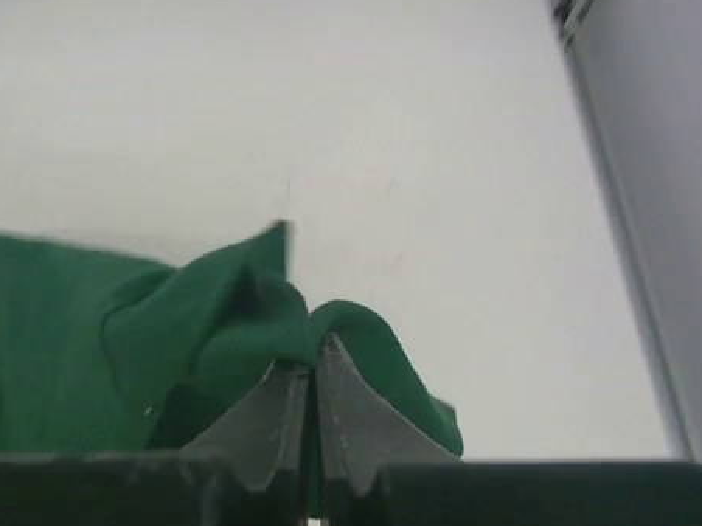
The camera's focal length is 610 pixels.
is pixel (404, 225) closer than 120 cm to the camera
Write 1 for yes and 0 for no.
1
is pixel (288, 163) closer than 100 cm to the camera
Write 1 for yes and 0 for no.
1
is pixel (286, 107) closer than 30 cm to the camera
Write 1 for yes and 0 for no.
0
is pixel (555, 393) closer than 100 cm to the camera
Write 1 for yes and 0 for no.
1
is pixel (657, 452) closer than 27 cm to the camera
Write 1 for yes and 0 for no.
0
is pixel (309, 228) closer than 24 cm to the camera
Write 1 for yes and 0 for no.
0
